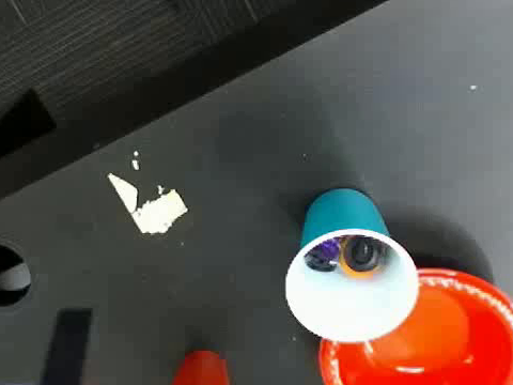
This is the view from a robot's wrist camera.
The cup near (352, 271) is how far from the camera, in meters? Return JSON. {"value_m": 0.653}
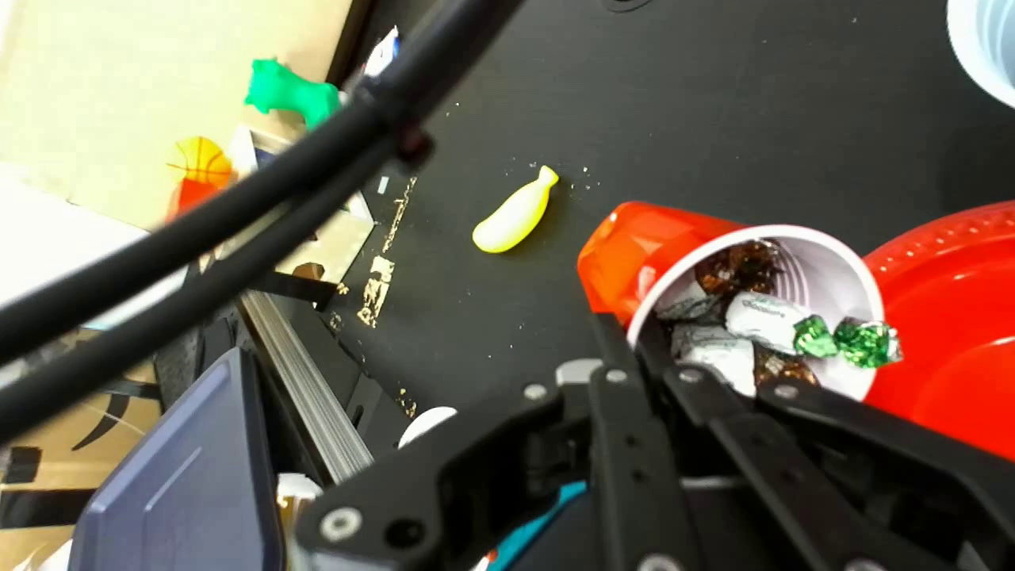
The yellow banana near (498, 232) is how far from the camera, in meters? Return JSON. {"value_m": 0.470}
